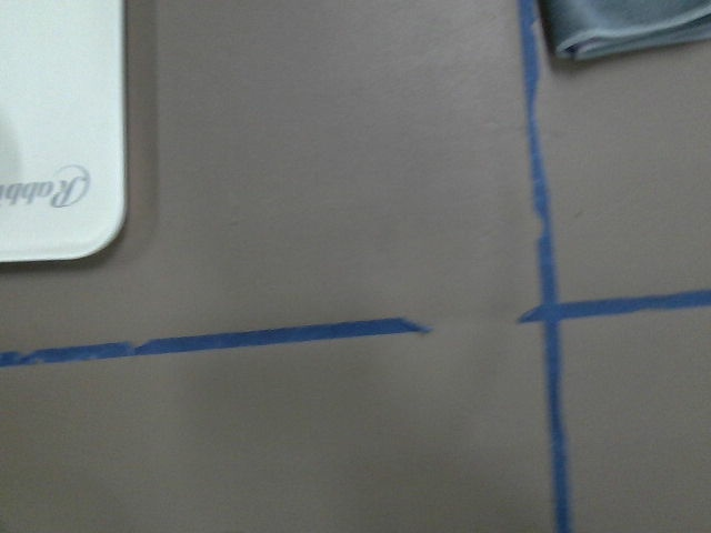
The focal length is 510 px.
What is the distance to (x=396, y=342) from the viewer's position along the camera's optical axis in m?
0.34

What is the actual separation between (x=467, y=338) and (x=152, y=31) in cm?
29.5

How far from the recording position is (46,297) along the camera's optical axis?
0.35 meters

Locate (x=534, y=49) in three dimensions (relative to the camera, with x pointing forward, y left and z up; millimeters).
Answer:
(334, -116, 140)

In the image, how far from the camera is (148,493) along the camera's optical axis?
1.126ft

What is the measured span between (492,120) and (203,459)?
0.962 feet

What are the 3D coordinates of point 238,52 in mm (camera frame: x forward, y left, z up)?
(345, 80, 143)

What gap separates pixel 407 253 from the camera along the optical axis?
0.34m

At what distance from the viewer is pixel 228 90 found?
0.34 m

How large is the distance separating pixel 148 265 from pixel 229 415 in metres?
0.11

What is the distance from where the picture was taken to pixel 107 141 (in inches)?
13.67

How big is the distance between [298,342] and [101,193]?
16.6cm

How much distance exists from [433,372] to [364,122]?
170 millimetres

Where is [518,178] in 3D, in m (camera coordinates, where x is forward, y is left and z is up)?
(0.333, -0.105, 0.056)

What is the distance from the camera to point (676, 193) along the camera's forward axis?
0.33 metres

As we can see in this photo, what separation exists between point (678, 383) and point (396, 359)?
0.592 feet

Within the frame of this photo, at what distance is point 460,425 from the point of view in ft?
1.09

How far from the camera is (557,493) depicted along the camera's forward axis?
330mm
